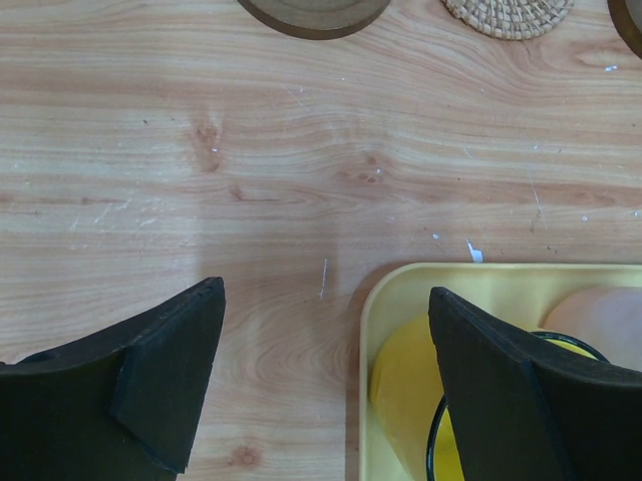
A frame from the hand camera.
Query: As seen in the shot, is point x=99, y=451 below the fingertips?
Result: yes
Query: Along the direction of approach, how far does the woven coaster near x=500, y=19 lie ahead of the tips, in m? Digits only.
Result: 0.179
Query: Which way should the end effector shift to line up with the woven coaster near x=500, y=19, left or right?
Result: right
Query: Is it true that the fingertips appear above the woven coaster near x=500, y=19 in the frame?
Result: no
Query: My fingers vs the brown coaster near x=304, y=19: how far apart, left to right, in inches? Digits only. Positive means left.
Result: 0.6
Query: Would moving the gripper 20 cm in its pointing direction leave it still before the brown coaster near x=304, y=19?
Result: no
